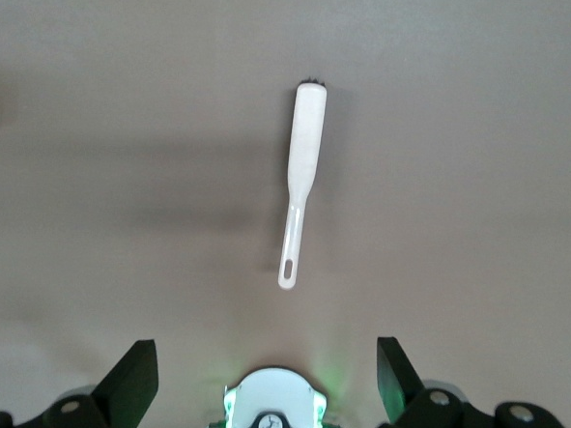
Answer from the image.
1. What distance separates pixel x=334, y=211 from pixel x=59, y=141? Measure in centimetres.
42.0 centimetres
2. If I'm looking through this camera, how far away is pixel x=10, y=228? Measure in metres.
0.605 metres
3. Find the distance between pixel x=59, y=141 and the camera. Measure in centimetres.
55.0 centimetres
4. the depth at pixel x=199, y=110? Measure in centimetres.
52.4 centimetres
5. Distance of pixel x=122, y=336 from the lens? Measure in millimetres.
669 millimetres
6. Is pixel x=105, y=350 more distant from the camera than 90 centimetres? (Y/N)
N
